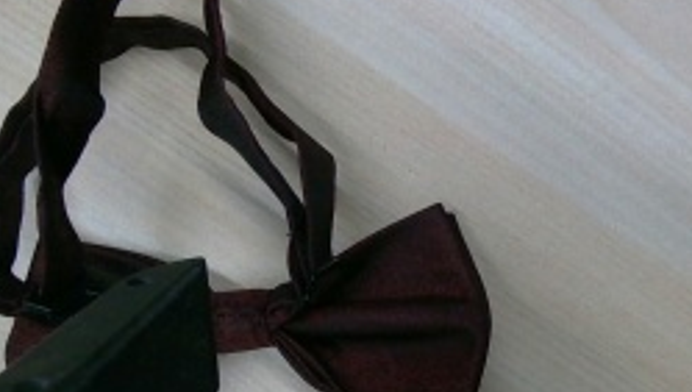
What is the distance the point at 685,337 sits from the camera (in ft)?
0.50

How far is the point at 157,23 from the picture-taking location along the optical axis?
6.93 inches

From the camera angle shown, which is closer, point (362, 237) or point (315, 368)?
point (315, 368)

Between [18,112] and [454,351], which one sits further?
[18,112]

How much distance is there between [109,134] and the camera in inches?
7.14

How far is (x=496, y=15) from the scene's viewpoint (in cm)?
17.1

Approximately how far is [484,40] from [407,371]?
0.09 m

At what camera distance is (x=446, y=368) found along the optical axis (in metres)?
0.15

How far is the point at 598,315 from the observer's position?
15.7 centimetres

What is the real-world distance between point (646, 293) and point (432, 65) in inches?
3.44

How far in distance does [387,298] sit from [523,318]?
0.04m

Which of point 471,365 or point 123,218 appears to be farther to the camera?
point 123,218

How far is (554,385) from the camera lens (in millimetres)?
157

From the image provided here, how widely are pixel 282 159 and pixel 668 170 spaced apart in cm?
10.8

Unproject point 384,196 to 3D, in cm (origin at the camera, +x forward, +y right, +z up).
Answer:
(16.9, 1.1, 0.0)

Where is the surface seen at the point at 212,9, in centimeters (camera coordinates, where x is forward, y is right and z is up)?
(16.2, -3.3, 4.6)

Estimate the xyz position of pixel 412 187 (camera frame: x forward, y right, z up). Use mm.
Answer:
(168, 19, 2)

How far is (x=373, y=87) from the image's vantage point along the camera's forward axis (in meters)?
0.17

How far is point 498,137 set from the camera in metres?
0.17

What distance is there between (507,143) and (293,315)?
75 millimetres
